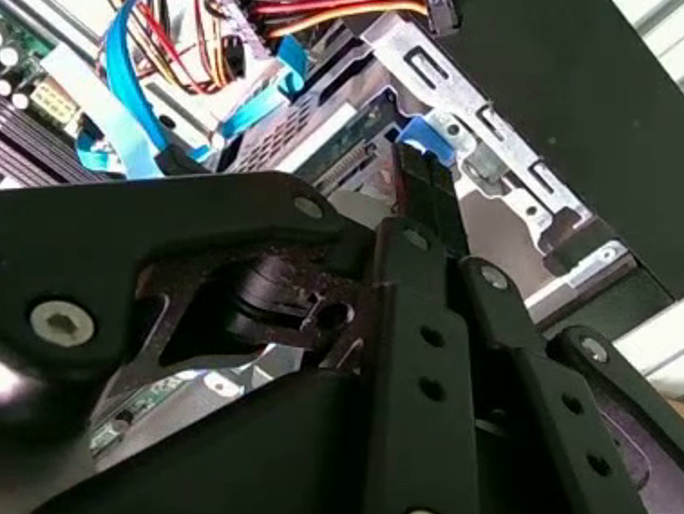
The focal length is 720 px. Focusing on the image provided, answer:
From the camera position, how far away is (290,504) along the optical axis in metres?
0.071

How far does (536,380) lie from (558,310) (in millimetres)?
124

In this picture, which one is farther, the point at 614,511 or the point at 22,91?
the point at 22,91

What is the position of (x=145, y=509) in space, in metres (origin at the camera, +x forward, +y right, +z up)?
(0.063, -0.017, -0.022)

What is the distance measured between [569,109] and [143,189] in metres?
0.117

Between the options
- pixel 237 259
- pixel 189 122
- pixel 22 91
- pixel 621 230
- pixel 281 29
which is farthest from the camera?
pixel 189 122

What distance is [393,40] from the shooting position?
17.0cm

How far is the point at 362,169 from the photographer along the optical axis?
0.681 ft

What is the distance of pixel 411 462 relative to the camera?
0.072m

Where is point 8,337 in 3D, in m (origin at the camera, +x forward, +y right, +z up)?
(0.068, -0.031, -0.008)

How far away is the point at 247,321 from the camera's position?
110 mm

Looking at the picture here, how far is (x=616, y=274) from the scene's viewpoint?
0.675 feet

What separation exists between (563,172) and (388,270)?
9.4cm

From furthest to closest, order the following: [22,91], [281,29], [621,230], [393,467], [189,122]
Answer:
[189,122] > [22,91] > [621,230] > [281,29] > [393,467]

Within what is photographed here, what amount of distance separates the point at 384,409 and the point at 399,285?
0.026m

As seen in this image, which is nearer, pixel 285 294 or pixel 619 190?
pixel 285 294

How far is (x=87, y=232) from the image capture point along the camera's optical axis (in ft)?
0.280

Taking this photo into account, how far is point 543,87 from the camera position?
17.2cm

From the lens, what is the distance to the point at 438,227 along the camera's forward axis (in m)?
0.140

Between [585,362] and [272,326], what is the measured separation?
0.052 metres

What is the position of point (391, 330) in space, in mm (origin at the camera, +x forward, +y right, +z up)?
(91, 6, -9)

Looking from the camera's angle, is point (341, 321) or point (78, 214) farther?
point (341, 321)

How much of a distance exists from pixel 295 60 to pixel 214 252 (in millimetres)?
155
